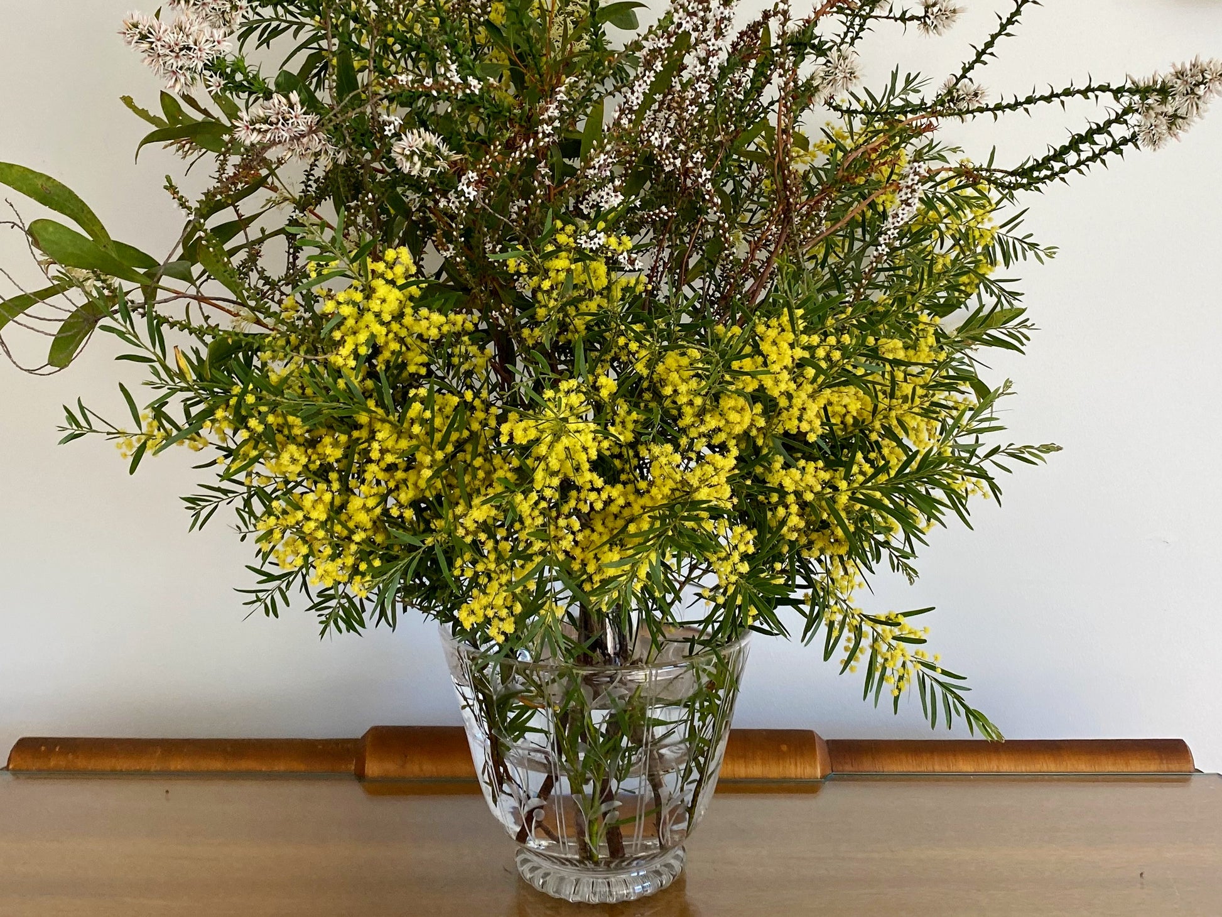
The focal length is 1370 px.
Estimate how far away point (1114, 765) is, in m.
1.028
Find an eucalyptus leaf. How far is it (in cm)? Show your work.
Pixel: (80, 251)
Edge pixels: (29, 228), (147, 282)
Size in pixels = sqrt((147 - 29)^2 + (282 - 228)^2) = 130 px
Physical size ≈ 7.0 cm
Distance from the camera = focal length * physical size / size in pixels = 1370 * 7.0 / 130 = 73.8 cm
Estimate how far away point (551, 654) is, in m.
0.817
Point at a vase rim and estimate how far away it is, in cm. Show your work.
Pixel: (604, 667)
Edge pixels: (443, 639), (746, 645)
Size in pixels = sqrt((746 - 443)^2 + (645 - 639)^2) = 303 px
Physical size ≈ 18.7 cm
Distance from the camera = focal length * physical size / size in pixels = 1370 * 18.7 / 303 = 84.6 cm
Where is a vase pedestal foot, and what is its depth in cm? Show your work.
Pixel: (599, 877)
Edge pixels: (519, 873), (682, 870)
Size in pixels = sqrt((682 - 519)^2 + (873 - 870)^2) = 163 px
Physical size ≈ 10.7 cm
Distance from the camera = focal length * physical size / size in pixels = 1370 * 10.7 / 163 = 89.9 cm
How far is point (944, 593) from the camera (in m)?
1.101
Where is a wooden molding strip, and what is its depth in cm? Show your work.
Pixel: (736, 769)
Edge pixels: (9, 760), (1189, 760)
Size in pixels = 1189 - 9 = 1180 px
Physical size ≈ 90.1 cm
Distance from the camera = focal length * physical size / size in pixels = 1370 * 90.1 / 1180 = 104.6 cm
